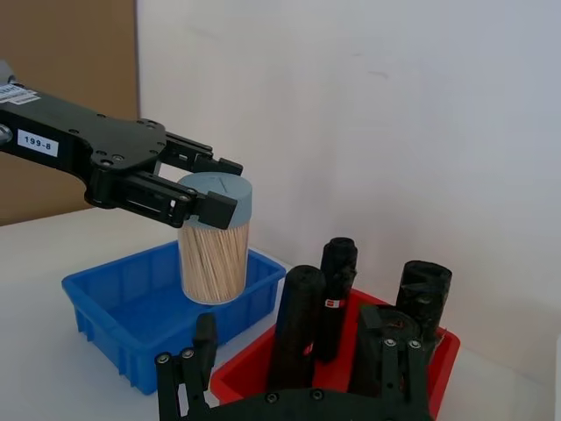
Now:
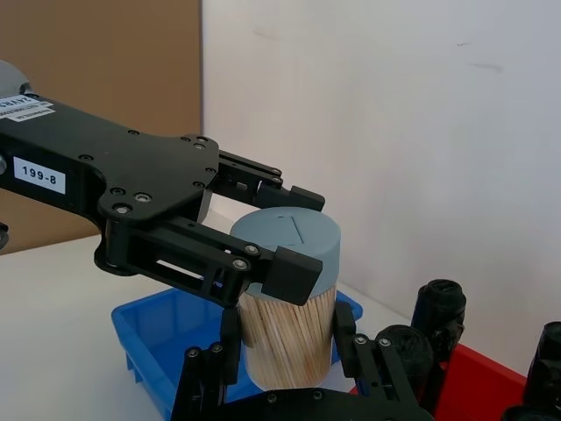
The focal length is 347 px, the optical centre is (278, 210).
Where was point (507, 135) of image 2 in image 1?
[393, 128]
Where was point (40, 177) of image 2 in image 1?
[38, 144]
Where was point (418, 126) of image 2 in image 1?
[330, 120]
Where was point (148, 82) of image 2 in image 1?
[84, 69]
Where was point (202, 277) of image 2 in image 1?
[159, 211]
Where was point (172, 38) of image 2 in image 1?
[108, 28]
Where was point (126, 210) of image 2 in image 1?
[109, 164]
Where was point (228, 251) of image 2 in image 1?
[176, 191]
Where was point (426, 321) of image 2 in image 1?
[329, 269]
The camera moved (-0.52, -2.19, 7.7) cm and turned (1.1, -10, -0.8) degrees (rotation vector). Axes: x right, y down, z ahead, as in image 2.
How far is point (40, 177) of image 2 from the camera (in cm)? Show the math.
Same point in image 1: (38, 144)
Lens distortion: small
Without the rotation = (38, 144) rotated by (-1.1, 10, 0.8) degrees = (120, 154)
Shift in x = 120 - 40 = 80 px
Pixels from centre = 120 - 278 = -158 px
Depth = (focal length * move right - pixels from centre * move ahead) / shift = (347 * (-0.52) - (-158) * 7.7) / 80 = (-180.44 - (-1216.6)) / 80 = 1036.16 / 80 = 13.0 cm
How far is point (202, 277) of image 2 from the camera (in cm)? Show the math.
Same point in image 1: (159, 211)
Lens distortion: small
Without the rotation = (159, 211) rotated by (-1.1, 10, 0.8) degrees = (223, 216)
Shift in y = 216 - 277 = -61 px
Pixels from centre = 216 - 210 = 6 px
Depth = (focal length * move down - pixels from centre * move ahead) / shift = (347 * (-2.19) - 6 * 7.7) / (-61) = (-759.93 - 46.2) / (-61) = -806.13 / (-61) = 13.2 cm
